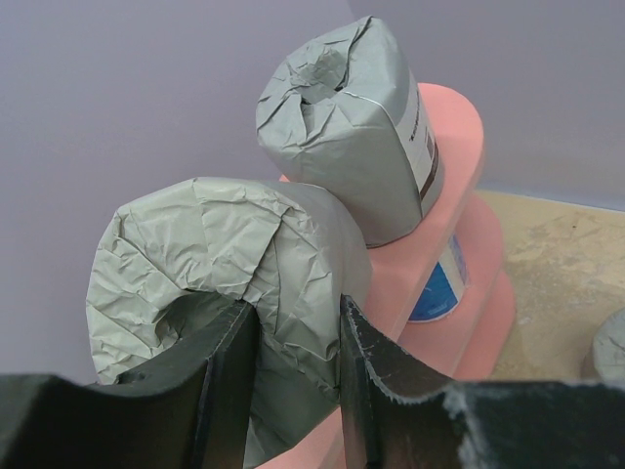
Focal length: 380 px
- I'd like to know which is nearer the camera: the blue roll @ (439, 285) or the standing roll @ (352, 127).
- the standing roll
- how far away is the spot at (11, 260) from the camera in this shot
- about 31.6 centimeters
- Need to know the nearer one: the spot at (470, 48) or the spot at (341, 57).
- the spot at (341, 57)
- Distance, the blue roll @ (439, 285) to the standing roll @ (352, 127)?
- about 21.0 centimeters
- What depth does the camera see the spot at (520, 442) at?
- about 3.0 centimeters
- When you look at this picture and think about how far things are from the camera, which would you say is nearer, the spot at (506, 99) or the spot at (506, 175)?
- the spot at (506, 99)
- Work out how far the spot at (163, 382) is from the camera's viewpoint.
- about 6.6 centimeters
